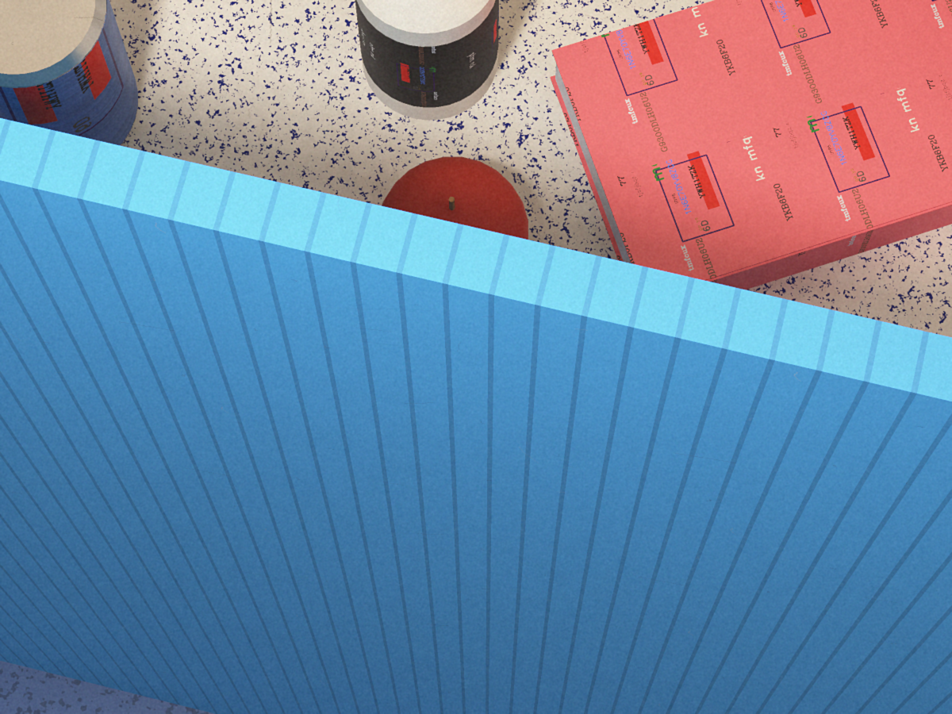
Prompt: How far off is the spot at pixel (x=770, y=70) from the spot at pixel (x=883, y=94) (cm)? No need to be exact.
Response: approximately 5 centimetres

Prompt: How far off is the spot at pixel (x=305, y=265) from the spot at pixel (x=193, y=412) (cm)? No need to be exact.
Response: approximately 23 centimetres

Prompt: How far off is the spot at pixel (x=715, y=99) from the spot at pixel (x=160, y=675) (cm)? No need to be exact.
Response: approximately 75 centimetres

Prompt: From where the camera sits, does the spot at pixel (x=193, y=412) lie nearer than the spot at pixel (x=305, y=265)?
Response: no

